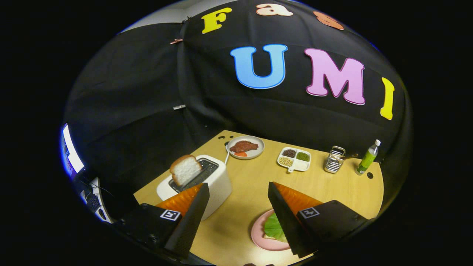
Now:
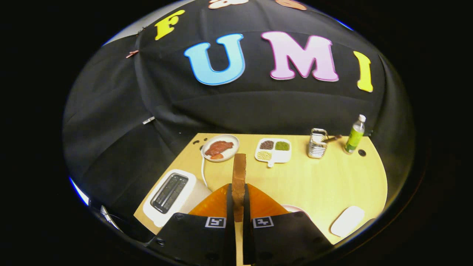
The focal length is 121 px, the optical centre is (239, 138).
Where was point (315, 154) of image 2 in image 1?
[330, 169]
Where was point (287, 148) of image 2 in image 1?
[307, 159]
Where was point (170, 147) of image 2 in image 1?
[194, 136]
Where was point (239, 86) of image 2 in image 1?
[274, 94]
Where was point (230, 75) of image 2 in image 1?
[270, 82]
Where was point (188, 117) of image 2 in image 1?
[218, 113]
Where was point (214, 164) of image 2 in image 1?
[237, 161]
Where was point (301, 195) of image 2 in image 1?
hidden
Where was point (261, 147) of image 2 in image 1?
[283, 154]
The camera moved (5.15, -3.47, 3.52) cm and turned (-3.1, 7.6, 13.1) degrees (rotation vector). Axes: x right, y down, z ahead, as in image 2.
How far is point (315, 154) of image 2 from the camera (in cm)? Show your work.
Match in image 1: (330, 169)
Lens distortion: too large to triangulate
Depth ≈ 43.4 cm
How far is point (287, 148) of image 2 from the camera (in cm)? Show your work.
Match in image 1: (307, 159)
Lens distortion: too large to triangulate
Depth ≈ 51.5 cm
